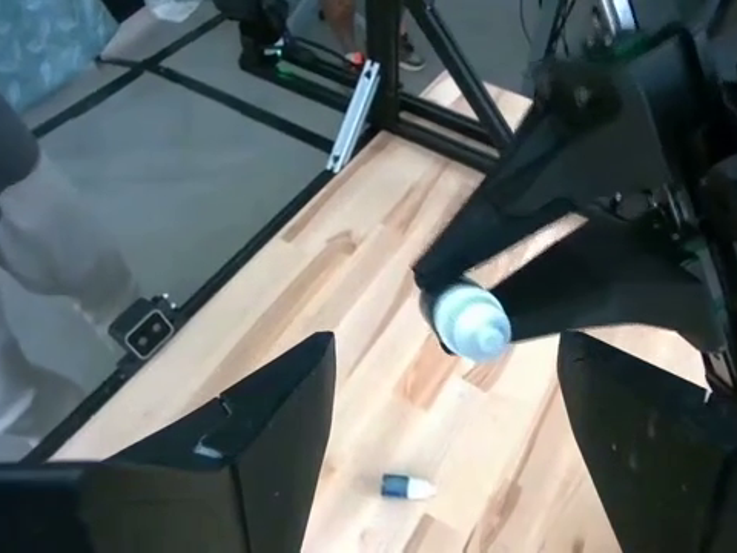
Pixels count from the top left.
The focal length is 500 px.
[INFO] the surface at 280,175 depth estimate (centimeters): 190.4
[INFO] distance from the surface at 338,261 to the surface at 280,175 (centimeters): 137.8
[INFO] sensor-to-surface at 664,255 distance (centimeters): 14.2
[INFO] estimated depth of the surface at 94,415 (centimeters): 51.2
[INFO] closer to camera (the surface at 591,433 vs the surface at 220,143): surface at 591,433
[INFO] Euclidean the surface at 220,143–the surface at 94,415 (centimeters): 167.5
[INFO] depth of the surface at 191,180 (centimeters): 190.3
